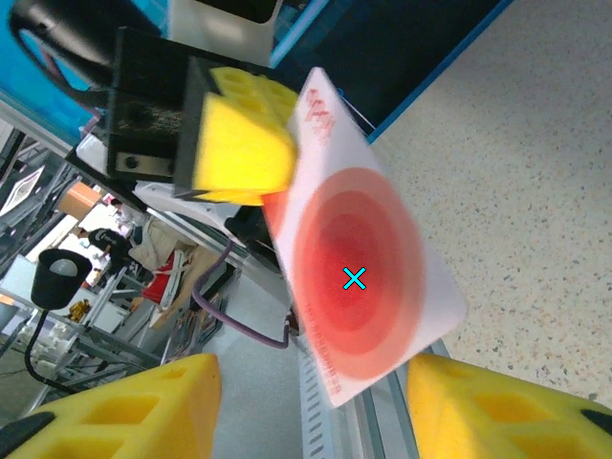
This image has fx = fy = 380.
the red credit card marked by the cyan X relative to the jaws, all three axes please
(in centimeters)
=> right: 1.0 cm; up: 2.1 cm; forward: 1.1 cm
